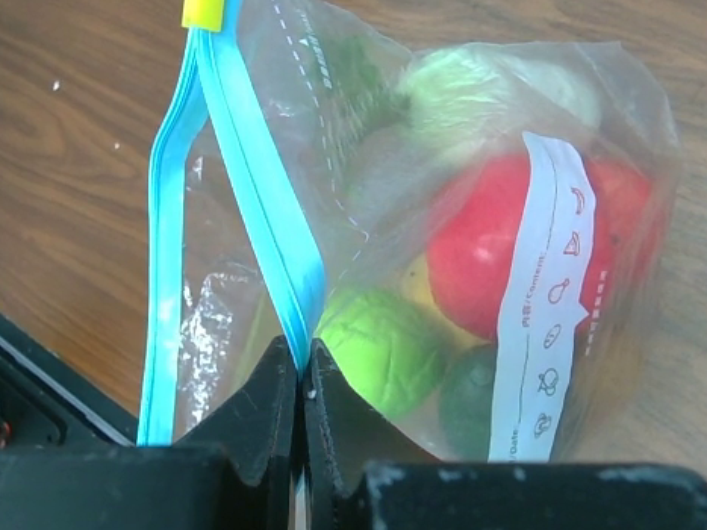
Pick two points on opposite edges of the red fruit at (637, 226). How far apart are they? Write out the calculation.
Physical size ≈ 6.1 cm
Edge pixels: (614, 161), (652, 266)
Size in the image = √((652 − 614)² + (266 − 161)²) = 112 px
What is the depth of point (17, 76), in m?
0.53
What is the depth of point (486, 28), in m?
0.34
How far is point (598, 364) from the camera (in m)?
0.32
